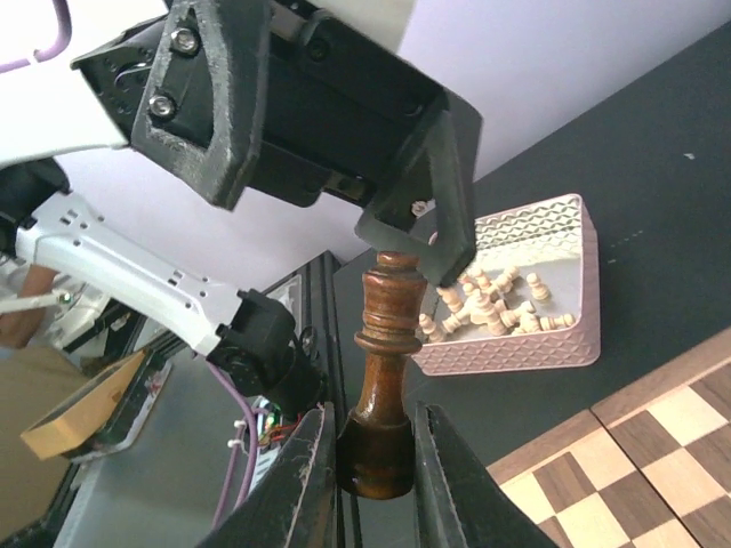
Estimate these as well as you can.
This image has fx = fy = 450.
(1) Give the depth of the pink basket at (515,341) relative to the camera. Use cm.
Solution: 37.1
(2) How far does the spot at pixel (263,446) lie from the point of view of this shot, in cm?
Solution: 51.4
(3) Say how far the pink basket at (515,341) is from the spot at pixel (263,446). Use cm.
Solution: 31.4
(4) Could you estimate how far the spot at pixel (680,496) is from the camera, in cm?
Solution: 25.1
